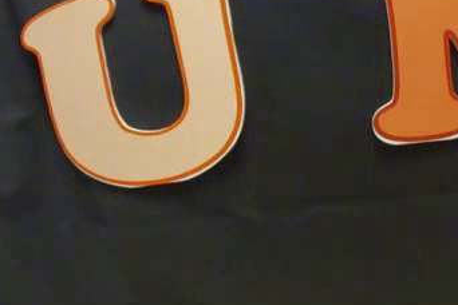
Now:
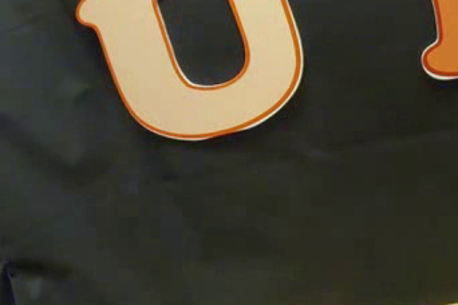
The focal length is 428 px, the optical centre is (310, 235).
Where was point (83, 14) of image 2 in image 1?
[27, 37]
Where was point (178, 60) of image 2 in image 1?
[115, 99]
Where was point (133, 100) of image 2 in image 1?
[67, 137]
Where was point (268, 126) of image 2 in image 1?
[203, 180]
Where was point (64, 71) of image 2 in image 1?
[7, 95]
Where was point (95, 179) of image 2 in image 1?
[25, 215]
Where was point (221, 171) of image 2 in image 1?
[151, 222]
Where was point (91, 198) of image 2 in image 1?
[20, 234]
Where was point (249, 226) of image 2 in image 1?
[177, 280]
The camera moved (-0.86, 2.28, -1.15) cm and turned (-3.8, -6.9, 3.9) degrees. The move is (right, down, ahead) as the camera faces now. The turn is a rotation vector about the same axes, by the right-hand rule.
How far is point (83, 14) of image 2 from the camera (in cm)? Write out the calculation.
Same point in image 1: (27, 37)
Lens distortion: too large to triangulate
Depth by eye ≈ 19.9 cm
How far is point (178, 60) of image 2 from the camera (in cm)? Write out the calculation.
Same point in image 1: (115, 99)
Lens distortion: too large to triangulate
Depth by eye ≈ 20.6 cm
